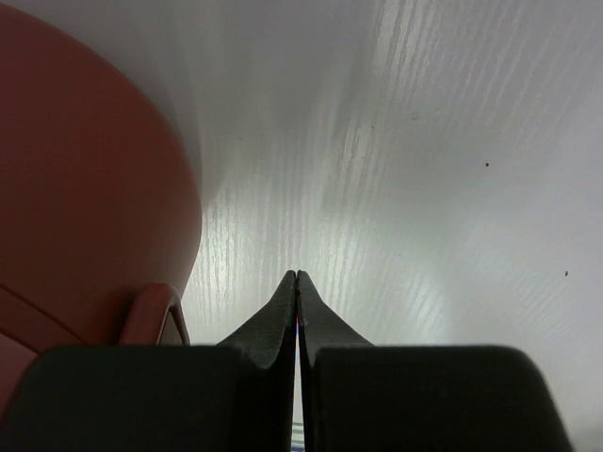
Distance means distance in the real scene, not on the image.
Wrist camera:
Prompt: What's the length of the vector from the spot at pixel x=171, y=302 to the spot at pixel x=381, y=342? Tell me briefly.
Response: Close to 17.1 cm.

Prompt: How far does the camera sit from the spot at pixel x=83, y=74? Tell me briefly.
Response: Roughly 11.1 cm.

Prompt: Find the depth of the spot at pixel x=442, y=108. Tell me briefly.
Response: It's about 13.3 cm away.

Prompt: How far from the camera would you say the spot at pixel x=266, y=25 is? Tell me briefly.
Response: I'd estimate 11.8 cm.

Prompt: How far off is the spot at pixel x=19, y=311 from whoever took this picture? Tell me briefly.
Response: Close to 7.8 cm.

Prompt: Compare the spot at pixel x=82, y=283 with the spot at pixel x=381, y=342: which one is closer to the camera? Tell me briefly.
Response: The spot at pixel x=82, y=283 is the nearer one.

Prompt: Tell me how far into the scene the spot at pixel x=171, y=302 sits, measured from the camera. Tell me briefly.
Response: The depth is 10.9 cm.

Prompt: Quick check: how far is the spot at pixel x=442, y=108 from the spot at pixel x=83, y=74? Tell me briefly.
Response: I'd say 12.0 cm.

